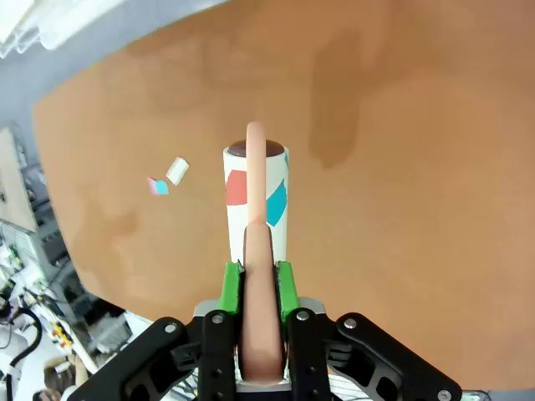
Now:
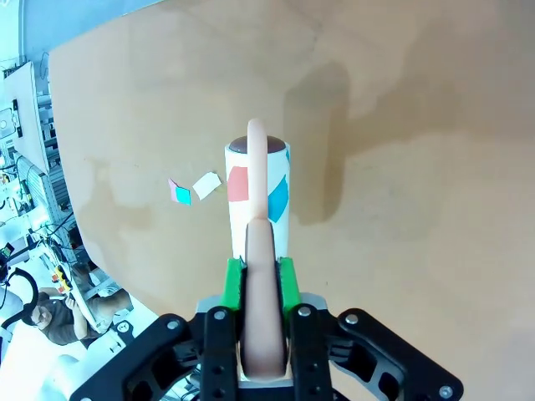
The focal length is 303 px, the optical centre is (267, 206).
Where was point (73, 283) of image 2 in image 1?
[74, 337]
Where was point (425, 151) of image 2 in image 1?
[314, 92]
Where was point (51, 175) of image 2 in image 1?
[40, 232]
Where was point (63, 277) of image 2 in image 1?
[62, 332]
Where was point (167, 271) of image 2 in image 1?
[157, 266]
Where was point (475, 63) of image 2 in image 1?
[330, 25]
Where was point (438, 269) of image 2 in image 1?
[354, 174]
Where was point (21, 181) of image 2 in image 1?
[8, 246]
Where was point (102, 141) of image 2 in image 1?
[89, 167]
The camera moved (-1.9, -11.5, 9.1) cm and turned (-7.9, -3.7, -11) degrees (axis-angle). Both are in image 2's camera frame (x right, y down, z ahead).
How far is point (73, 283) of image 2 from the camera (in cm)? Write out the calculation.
In image 1: (74, 337)
Lens distortion: too large to triangulate
Depth by eye: about 158.8 cm
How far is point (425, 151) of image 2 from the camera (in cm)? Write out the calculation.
In image 1: (314, 92)
Lens distortion: too large to triangulate
Depth by eye: about 20.5 cm
